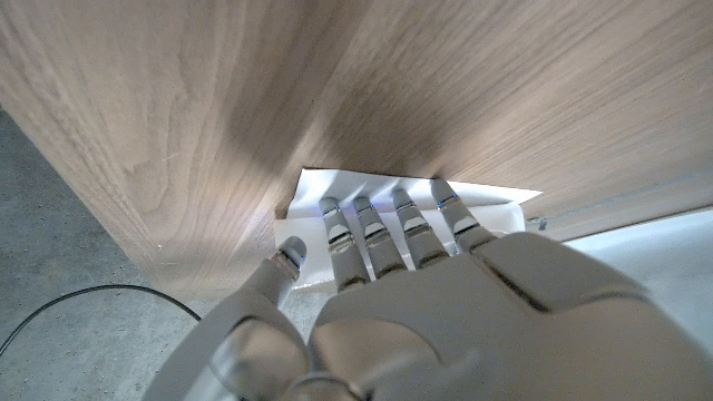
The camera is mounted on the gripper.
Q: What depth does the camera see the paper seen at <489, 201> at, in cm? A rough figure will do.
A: 16 cm
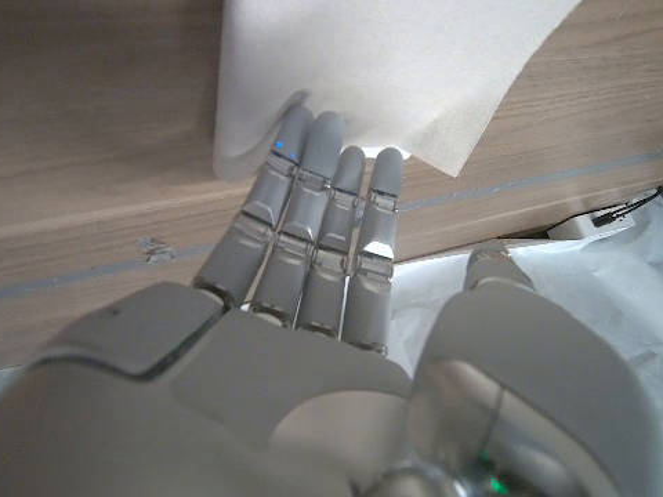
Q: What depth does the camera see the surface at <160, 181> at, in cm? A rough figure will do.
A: 17 cm
